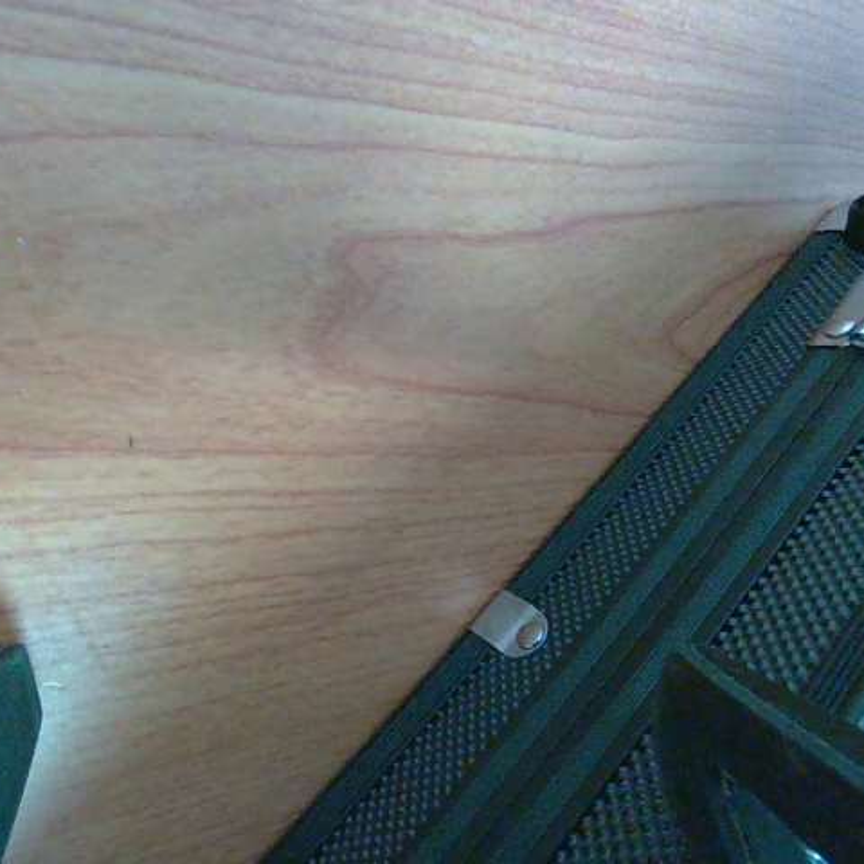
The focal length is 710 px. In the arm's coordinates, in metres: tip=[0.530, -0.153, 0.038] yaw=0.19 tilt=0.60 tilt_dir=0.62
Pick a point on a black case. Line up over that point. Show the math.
Black case: pixel (751, 531)
Going straight down, the gripper lands at: (261, 617)
Error right in the picture ≈ 0.080 m
Error up in the picture ≈ 0.010 m
Picture right, in the arm's axes = (cos(yaw), sin(yaw)) = (cos(0.19), sin(0.19)) = (0.982, 0.189)
Picture up, in the arm's axes = (-sin(yaw), cos(yaw)) = (-0.189, 0.982)
Move = error right · picture right + error up · picture up = 0.080 · (0.982, 0.189) + 0.010 · (-0.189, 0.982) = (0.077, 0.025) m
New position = tip + move = (0.530, -0.153) + (0.077, 0.025) = (0.607, -0.128) m
Length of the move = √(0.077² + 0.025²) = 0.081 m
Lined up to begin with (within 0.02 m)? 0.081 ≥ 0.02, so no
